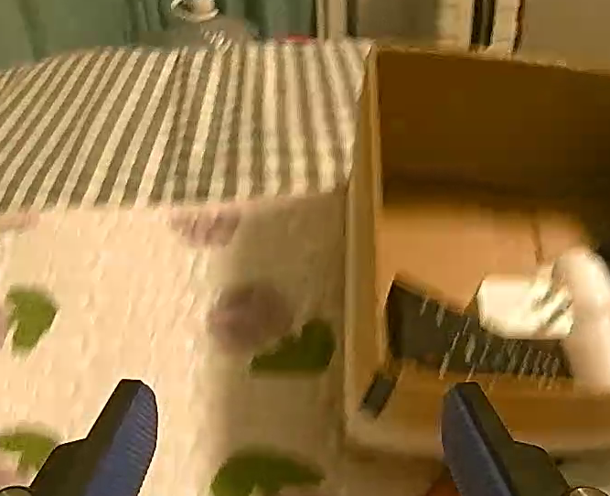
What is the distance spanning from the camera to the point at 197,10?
145.4 centimetres

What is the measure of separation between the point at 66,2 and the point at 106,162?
4.867 ft

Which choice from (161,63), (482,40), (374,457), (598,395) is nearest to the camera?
(598,395)

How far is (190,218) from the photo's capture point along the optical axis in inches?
14.15

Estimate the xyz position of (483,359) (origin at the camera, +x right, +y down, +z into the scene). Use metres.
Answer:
(0.072, 0.045, 0.217)

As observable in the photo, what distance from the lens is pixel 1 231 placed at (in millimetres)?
338

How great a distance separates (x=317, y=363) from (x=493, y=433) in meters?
0.209

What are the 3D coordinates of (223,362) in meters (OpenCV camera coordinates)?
(-0.043, 0.061, 0.294)

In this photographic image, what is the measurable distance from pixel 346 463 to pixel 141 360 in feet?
0.395

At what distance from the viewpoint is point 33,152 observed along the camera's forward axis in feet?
1.328

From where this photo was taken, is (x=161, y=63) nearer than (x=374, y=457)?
No

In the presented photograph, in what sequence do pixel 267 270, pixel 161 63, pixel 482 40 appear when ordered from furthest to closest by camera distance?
1. pixel 482 40
2. pixel 161 63
3. pixel 267 270

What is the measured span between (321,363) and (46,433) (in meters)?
0.149

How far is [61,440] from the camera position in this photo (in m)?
0.248

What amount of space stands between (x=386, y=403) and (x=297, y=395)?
99 millimetres

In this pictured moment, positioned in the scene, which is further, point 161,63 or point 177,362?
point 161,63

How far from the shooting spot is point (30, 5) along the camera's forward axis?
1.342 m

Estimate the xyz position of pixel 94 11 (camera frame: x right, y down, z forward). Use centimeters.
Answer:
(-73.7, -83.2, 176.1)

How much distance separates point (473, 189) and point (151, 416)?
300mm

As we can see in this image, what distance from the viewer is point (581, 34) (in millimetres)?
1655

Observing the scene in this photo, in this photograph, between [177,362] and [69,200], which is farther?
[69,200]

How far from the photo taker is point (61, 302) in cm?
30.8

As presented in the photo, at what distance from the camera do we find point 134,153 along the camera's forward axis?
407 millimetres
